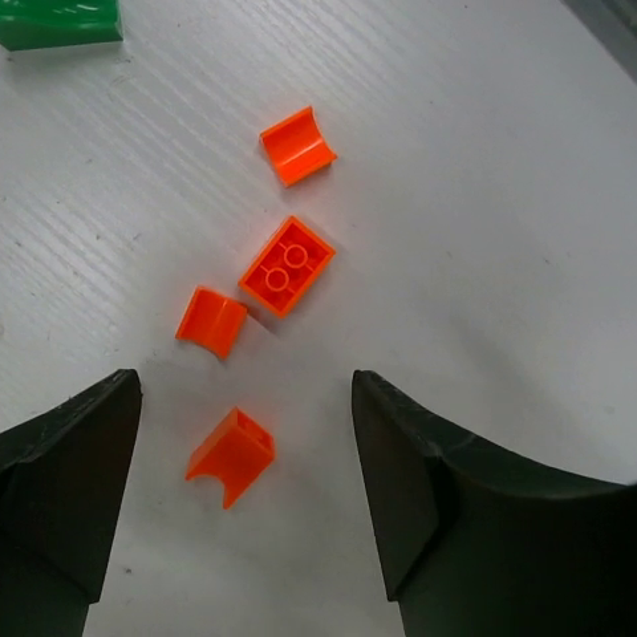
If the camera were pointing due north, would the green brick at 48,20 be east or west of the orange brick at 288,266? west
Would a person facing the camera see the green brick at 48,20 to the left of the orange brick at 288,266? no
